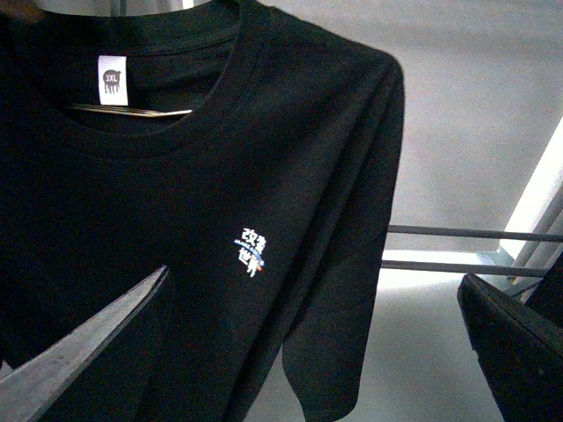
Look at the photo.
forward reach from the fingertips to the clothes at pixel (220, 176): 163 millimeters
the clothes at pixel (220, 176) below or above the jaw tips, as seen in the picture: Above
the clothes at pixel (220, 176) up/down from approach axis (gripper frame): 35 millimeters down
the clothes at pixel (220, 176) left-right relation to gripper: Left
